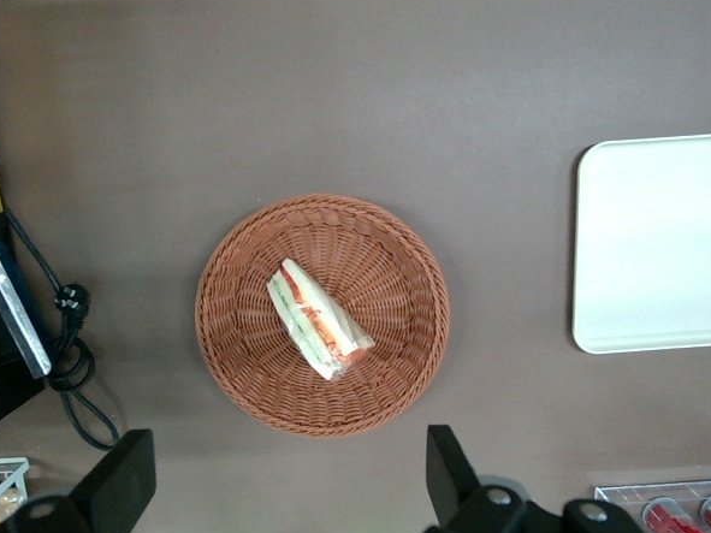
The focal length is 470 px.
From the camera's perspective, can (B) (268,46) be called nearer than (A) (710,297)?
Yes

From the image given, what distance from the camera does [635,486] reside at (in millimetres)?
647

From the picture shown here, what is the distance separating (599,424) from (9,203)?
81.4cm

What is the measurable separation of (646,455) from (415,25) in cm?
64.0

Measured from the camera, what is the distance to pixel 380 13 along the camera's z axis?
0.535m

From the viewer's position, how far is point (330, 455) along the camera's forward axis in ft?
2.077

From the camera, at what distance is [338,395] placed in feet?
1.985

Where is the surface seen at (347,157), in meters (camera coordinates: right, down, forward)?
(-0.010, -0.131, 0.563)

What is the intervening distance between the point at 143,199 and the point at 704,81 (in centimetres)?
68.1

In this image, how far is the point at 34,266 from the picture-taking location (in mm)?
580

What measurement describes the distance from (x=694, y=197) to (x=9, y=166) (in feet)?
2.746

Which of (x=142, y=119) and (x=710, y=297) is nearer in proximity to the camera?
(x=142, y=119)

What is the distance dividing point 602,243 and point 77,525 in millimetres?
617

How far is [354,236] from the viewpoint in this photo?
566 millimetres

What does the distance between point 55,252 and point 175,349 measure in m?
0.190

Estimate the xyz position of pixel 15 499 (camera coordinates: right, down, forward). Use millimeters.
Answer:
(-457, 313, 612)

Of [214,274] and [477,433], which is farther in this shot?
[477,433]

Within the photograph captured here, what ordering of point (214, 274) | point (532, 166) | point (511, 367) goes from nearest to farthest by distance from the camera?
point (214, 274), point (532, 166), point (511, 367)

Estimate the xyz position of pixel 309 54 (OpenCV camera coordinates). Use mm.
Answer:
(-53, -244, 542)

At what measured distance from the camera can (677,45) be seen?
21.49 inches

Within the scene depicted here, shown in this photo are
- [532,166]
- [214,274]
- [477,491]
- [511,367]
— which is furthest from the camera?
[511,367]

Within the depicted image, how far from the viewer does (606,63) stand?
1.798 ft

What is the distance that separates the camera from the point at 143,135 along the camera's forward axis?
555 mm
